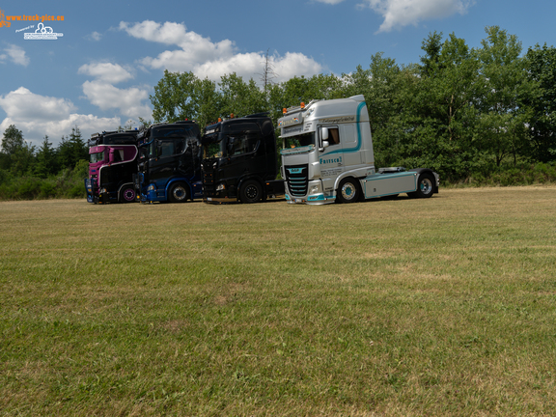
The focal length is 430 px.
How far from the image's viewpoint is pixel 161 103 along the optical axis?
5132 cm

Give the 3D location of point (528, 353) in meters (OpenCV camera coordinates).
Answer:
(1.59, 0.92, 2.69)

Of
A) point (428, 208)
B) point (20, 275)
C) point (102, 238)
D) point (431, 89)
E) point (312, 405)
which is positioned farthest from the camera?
point (431, 89)

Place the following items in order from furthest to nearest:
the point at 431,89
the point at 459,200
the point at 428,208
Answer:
the point at 431,89 > the point at 459,200 > the point at 428,208

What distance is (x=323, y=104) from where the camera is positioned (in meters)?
15.9

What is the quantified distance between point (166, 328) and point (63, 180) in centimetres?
3288

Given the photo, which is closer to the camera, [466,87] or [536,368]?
[536,368]

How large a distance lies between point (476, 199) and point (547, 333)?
13413mm

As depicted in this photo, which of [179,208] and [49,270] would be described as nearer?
[49,270]

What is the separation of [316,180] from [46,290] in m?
12.0

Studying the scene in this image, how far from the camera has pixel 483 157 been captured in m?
29.7

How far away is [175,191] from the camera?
20.8 m

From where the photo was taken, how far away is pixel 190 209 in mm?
15535

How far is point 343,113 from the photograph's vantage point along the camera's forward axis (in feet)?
52.5

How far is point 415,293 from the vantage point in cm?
401

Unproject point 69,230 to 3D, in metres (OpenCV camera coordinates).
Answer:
(-4.76, 0.49, 9.95)

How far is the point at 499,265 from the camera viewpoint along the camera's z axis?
16.4ft

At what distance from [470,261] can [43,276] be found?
16.9ft

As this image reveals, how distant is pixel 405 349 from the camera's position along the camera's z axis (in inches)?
110

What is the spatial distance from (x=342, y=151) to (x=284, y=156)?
8.31 feet

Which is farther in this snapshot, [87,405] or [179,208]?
[179,208]

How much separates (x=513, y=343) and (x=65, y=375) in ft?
9.41

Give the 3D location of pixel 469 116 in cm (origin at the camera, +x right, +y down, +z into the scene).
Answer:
(1363, -656, 3036)
